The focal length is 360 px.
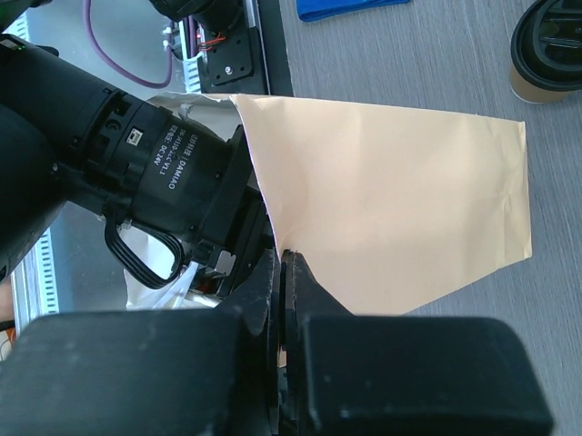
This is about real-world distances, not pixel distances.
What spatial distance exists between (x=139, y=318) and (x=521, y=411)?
0.114ft

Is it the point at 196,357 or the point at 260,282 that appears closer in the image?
the point at 196,357

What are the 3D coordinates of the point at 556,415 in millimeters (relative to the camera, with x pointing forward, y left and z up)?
(381, -285, -214)

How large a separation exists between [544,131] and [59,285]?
788 millimetres

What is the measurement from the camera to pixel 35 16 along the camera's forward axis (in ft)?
2.176

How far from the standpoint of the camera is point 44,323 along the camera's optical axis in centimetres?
3.4

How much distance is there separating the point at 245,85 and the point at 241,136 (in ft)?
1.228

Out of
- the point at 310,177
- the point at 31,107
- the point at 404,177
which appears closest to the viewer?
the point at 31,107

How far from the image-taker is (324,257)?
0.180 m

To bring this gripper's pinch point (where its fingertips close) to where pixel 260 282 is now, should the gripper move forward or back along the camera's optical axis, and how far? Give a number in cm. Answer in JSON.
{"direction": "back", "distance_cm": 4.4}

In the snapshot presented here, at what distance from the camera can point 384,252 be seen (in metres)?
0.213

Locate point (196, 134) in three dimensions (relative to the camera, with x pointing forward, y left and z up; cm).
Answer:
(16.8, 4.5, 3.9)

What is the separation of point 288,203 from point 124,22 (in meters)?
0.606

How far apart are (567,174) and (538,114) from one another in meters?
0.072

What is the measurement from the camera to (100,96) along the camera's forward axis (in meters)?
0.151

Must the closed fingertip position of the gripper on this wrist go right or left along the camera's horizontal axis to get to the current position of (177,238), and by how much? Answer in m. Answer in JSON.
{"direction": "left", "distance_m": 0.053}

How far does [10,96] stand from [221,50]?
16.83 inches

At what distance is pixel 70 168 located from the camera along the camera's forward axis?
14.7 cm

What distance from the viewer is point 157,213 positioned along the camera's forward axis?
0.164m

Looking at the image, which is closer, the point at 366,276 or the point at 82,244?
the point at 366,276

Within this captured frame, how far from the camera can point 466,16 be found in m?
0.410

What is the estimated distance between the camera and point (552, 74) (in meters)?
0.300

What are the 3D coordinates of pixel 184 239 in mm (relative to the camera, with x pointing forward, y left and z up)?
(171, 52, -10)

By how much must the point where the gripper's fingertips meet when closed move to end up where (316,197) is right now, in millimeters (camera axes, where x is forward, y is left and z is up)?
(31, -15, 28)

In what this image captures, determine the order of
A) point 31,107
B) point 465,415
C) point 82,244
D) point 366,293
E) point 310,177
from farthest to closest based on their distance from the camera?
point 82,244, point 366,293, point 310,177, point 31,107, point 465,415

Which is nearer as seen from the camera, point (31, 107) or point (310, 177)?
point (31, 107)

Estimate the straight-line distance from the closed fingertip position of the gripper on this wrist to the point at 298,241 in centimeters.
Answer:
2.0
